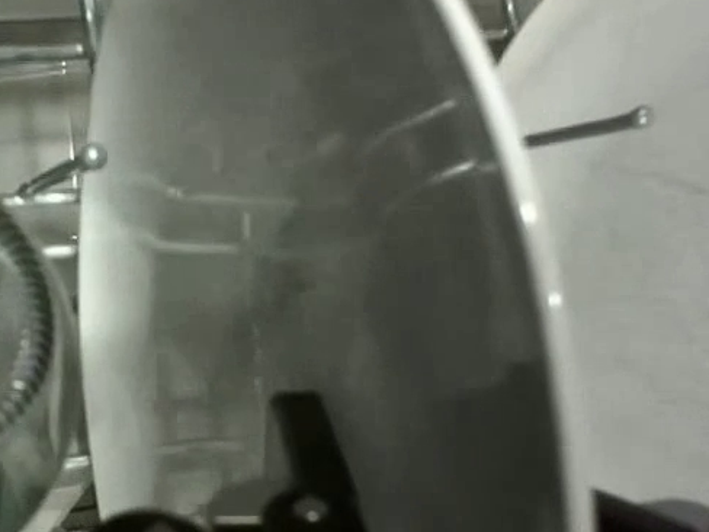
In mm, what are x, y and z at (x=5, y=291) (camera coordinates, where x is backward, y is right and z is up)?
(-146, -49, -3)

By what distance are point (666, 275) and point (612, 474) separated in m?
0.06

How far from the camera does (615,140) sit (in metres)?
0.28

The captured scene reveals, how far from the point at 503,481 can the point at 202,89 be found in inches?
4.18

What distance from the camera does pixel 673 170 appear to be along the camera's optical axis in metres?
0.27

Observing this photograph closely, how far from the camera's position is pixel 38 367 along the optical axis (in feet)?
0.47

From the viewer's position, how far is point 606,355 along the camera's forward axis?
0.29m

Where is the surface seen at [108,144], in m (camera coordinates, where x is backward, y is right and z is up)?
(-0.238, -0.056, 0.028)

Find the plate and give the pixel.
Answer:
[323, 133]

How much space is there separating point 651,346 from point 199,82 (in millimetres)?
138

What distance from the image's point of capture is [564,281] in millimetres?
301

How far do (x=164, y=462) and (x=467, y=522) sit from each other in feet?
0.37

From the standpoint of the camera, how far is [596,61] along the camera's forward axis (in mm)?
281

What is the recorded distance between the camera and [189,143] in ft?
0.71

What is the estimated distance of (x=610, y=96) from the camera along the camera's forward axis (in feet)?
0.92
